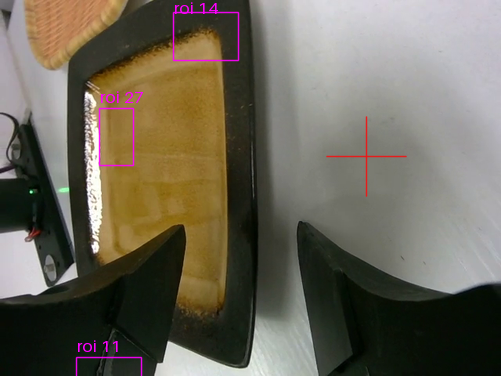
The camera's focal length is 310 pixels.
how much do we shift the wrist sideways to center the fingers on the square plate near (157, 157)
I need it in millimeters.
59 millimetres to the left
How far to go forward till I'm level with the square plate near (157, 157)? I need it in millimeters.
Approx. 72 millimetres
